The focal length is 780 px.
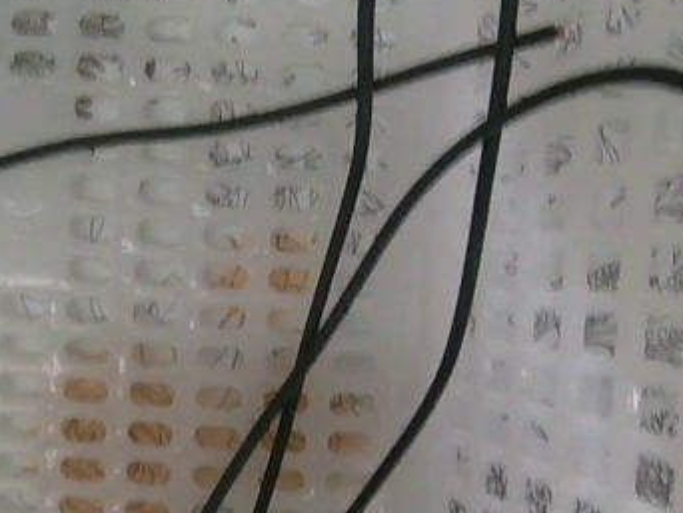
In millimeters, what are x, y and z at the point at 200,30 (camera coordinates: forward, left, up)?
(184, 33, 52)

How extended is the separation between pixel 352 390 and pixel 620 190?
0.252ft

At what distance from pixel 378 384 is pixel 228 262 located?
0.045 meters

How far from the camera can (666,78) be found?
0.124 meters

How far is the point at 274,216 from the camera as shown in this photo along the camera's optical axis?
18.4cm

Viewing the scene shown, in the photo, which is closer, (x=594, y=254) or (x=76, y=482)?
(x=594, y=254)

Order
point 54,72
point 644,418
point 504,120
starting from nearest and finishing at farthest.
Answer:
point 644,418 < point 504,120 < point 54,72

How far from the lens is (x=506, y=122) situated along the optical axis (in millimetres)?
160

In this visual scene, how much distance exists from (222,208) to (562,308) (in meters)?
0.079

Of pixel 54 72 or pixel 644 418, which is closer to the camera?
pixel 644 418

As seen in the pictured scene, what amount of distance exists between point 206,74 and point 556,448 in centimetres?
11.2

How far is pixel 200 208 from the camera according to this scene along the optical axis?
0.597ft

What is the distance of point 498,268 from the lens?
0.168m

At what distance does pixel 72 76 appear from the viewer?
7.10 inches

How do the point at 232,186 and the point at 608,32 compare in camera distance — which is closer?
the point at 608,32

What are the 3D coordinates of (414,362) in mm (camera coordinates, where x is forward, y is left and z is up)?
(183, -17, -25)

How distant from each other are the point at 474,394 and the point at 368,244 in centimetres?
4.2

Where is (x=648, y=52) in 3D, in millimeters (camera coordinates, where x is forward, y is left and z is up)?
(130, -47, 31)

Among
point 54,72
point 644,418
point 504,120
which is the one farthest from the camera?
point 54,72

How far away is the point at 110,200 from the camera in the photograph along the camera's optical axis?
0.590 ft

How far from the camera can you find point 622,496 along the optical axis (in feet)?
0.418

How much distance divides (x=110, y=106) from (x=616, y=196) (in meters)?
0.112

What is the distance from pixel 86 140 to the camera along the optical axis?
7.01 inches
